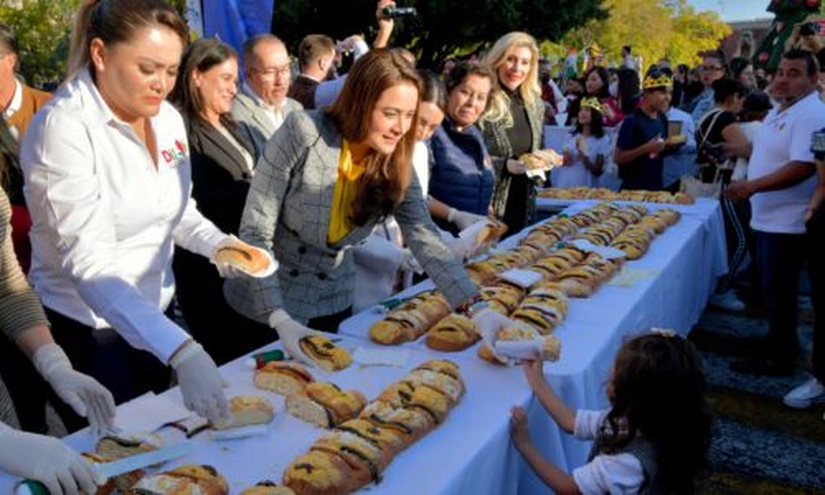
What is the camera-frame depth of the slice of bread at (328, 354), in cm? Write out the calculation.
Opposite edges: (301, 338), (346, 367)
Real size across the line of sight ≈ 15.5 cm
Size in the image = √((346 - 301)² + (367 - 338)²) = 54 px
Focal length ≈ 650 px
Distance = focal length × real size / size in the image = 650 × 15.5 / 54 = 186.6 cm
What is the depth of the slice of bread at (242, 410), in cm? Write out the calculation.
Opposite edges: (210, 422), (273, 414)
Real size across the line of sight ≈ 15.0 cm
Size in the image = √((273 - 210)² + (422 - 414)²) = 64 px
Distance = focal length × real size / size in the image = 650 × 15.0 / 64 = 152.3 cm
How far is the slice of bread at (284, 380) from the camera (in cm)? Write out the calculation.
Opposite edges: (257, 369), (313, 381)
Real size across the line of sight ≈ 15.2 cm
Size in the image = √((313 - 257)² + (381 - 369)²) = 57 px
Distance = focal length × real size / size in the image = 650 × 15.2 / 57 = 173.3 cm
